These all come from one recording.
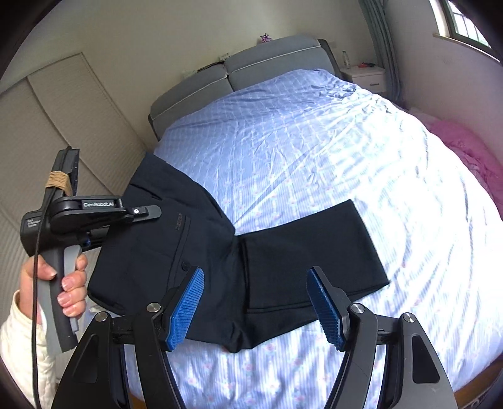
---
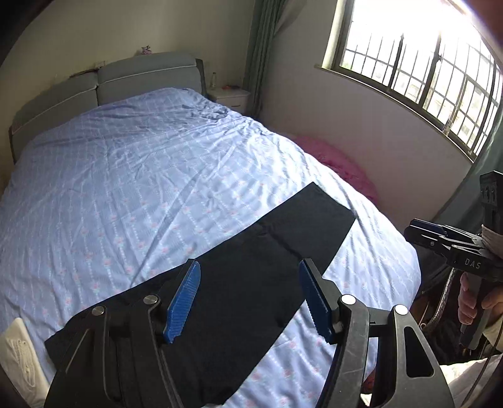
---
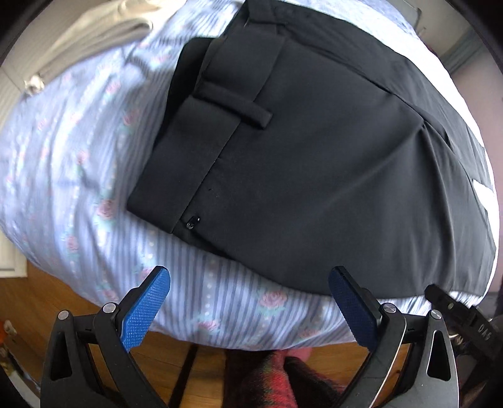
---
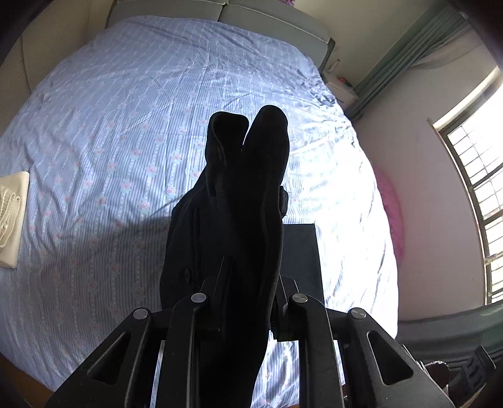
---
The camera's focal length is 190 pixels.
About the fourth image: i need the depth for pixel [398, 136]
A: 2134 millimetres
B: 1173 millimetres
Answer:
B
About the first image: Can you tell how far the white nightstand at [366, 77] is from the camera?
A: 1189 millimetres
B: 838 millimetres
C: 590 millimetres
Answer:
A
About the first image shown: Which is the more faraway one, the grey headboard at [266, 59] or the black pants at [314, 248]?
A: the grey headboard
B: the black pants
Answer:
A
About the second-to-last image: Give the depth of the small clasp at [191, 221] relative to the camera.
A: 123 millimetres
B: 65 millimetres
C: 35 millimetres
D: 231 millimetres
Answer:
A
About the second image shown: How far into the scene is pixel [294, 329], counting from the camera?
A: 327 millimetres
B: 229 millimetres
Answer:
A
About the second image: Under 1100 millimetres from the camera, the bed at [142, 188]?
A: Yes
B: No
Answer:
A
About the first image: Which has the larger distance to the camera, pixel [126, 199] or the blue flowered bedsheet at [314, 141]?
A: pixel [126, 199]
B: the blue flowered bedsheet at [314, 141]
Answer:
B
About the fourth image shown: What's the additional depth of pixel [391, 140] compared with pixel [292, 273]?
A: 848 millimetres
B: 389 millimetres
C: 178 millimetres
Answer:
A
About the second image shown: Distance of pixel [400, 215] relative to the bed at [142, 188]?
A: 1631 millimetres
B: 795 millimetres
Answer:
A
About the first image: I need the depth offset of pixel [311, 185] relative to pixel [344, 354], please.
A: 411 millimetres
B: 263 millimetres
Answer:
B
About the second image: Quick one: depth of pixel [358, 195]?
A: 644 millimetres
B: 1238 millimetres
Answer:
A
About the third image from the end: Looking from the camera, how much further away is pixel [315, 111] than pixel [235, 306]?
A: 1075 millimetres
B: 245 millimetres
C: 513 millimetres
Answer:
A
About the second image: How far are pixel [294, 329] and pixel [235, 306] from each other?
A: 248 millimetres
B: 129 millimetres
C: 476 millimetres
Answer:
B
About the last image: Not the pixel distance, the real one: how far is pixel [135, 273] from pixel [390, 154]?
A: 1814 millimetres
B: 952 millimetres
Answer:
A
